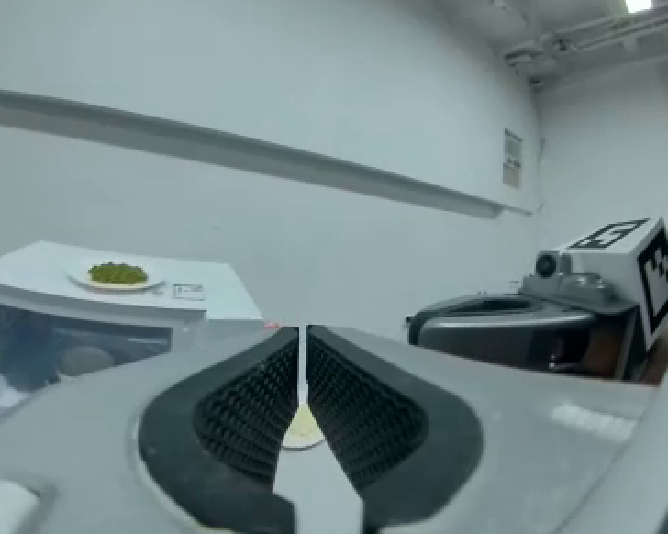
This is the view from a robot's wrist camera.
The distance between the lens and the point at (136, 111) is 0.95 meters.
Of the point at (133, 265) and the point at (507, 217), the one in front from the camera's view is the point at (133, 265).
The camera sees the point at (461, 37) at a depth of 1.81 meters.
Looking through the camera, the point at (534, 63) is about 2.15 meters away.
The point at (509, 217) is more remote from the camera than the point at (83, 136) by 1.77 meters.
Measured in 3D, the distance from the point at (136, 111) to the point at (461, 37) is 2.62 meters.
